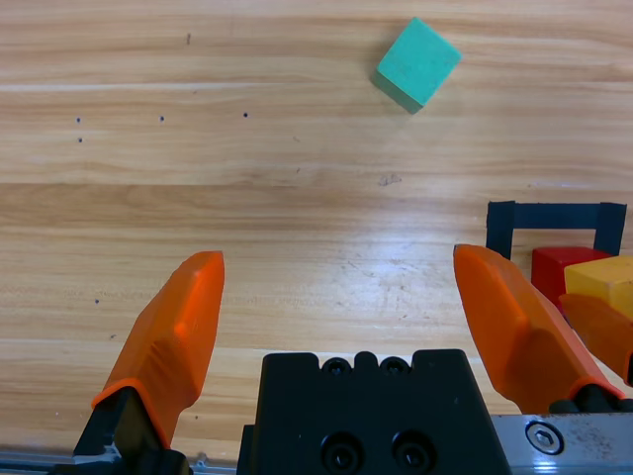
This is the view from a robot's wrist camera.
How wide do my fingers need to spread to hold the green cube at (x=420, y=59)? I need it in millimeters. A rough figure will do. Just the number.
39

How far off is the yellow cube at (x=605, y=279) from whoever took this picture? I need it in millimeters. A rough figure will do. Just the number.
221

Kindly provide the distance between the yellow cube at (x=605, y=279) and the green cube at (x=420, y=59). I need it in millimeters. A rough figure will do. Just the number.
172

